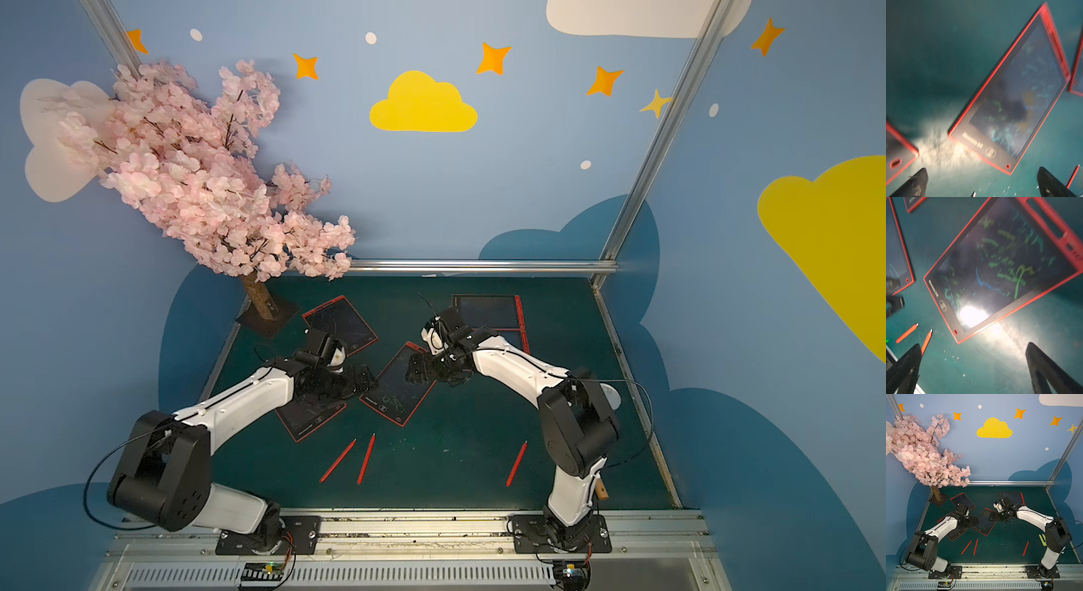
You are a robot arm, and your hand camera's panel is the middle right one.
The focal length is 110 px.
Q: my fingertips and the scribbled tablet at (1001, 265), less than 0.09 m apart?
[A] No [B] Yes
A: A
